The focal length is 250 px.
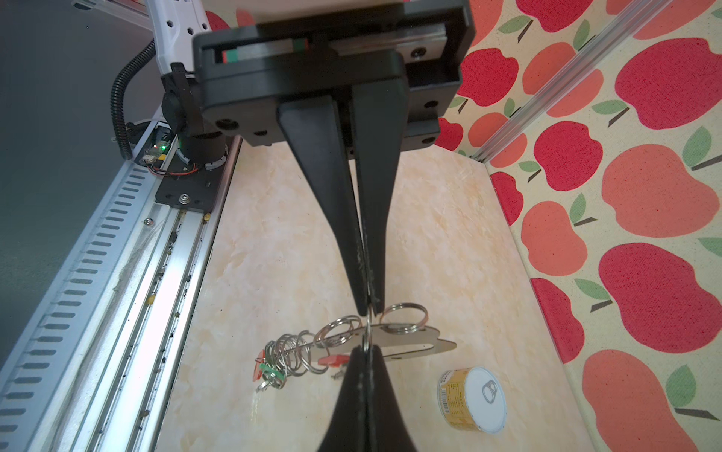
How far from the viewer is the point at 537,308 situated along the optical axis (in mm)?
602

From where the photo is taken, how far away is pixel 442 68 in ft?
0.345

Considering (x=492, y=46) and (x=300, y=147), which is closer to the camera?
(x=300, y=147)

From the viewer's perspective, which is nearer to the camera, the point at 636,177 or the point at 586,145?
the point at 636,177

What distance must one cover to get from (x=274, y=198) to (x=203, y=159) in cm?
11.6

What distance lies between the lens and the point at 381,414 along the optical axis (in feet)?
0.206

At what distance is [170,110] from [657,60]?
89.3cm

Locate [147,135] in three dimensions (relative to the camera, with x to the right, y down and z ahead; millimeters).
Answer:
(-340, -116, 394)

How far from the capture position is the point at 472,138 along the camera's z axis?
2.756 feet

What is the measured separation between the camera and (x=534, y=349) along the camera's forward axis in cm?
53.4

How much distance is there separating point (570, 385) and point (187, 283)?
769 mm

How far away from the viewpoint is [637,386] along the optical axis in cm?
47.3

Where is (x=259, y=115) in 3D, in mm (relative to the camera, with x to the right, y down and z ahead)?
(-40, -35, 95)

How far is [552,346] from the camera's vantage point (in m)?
0.561

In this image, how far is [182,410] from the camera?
10.48 inches

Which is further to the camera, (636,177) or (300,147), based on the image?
(636,177)

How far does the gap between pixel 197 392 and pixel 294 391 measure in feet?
0.350

